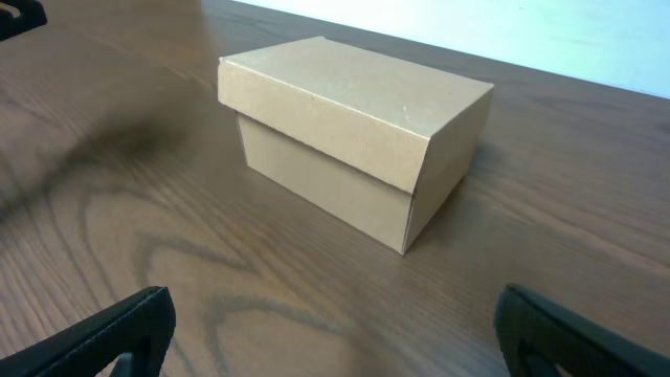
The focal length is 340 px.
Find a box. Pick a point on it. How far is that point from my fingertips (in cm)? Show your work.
Where the fingertips would meet: at (331, 311), depth ~ 9.5 cm
Box: at (361, 122), depth ~ 22.3 cm
Ahead = object depth - fingertip depth = 22.3 - 9.5 = 12.8 cm
Right of the fingertips ~ 2.0 cm
Down from the fingertips ~ -7.7 cm
Straight-line distance = sqrt(ahead**2 + right**2 + down**2) = sqrt(12.8**2 + 2.0**2 + (-7.7)**2) = 15.1 cm
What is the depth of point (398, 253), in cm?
28.3
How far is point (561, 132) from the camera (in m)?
0.410
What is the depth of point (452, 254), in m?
0.281
